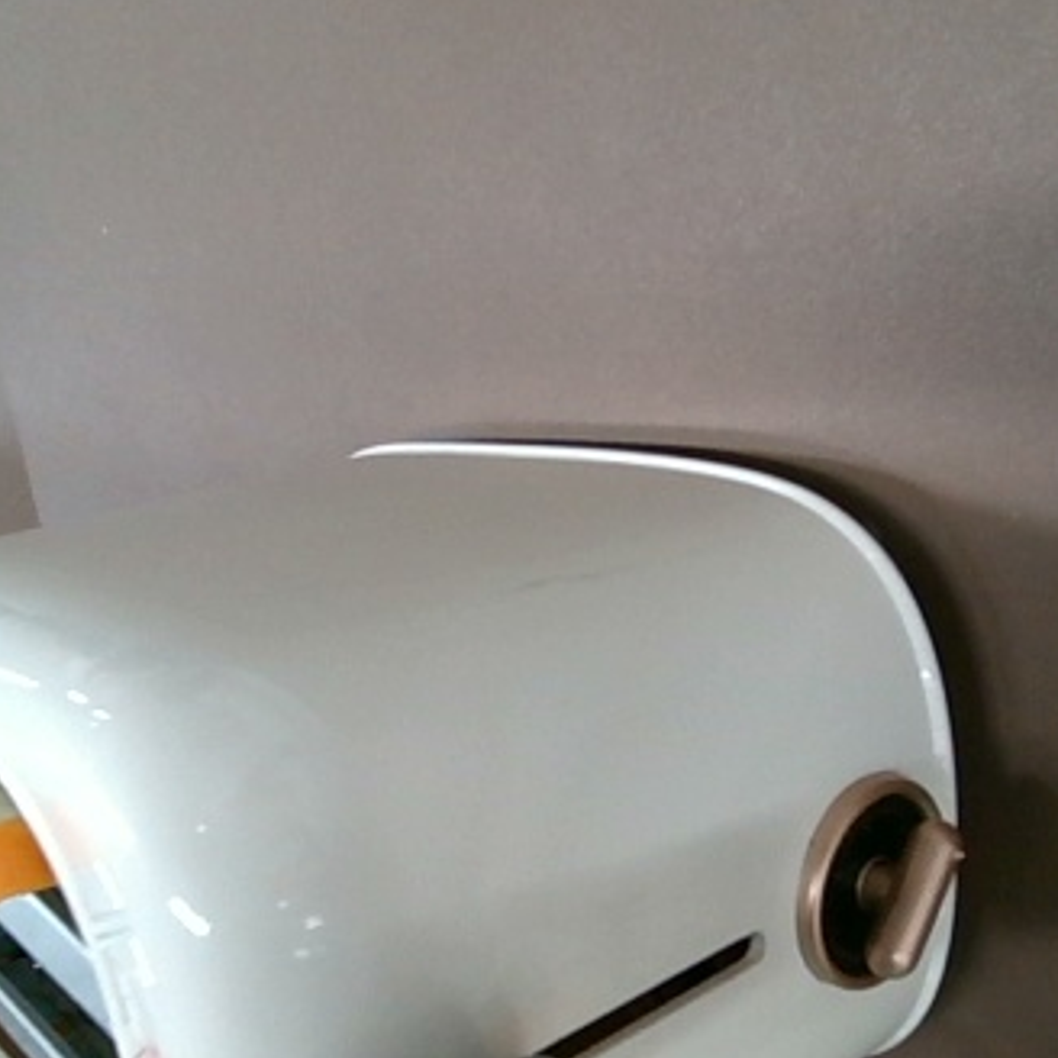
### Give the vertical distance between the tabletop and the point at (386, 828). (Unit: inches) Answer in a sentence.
The point at (386, 828) is 5.2 inches above the tabletop.

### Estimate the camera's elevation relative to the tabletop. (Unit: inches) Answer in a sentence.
The lens's height over the tabletop is 8.1 inches.

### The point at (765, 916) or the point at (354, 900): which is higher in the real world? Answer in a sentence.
The one that's higher is the point at (354, 900).

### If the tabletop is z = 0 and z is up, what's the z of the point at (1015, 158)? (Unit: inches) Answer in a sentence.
Measured up from the tabletop, the point at (1015, 158) is at 0.0 inches.

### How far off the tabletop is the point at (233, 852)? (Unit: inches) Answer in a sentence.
Relative to the tabletop, the height of the point at (233, 852) is 5.9 inches.

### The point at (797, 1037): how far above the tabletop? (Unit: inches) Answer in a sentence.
Measured up from the tabletop, the point at (797, 1037) is at 2.4 inches.

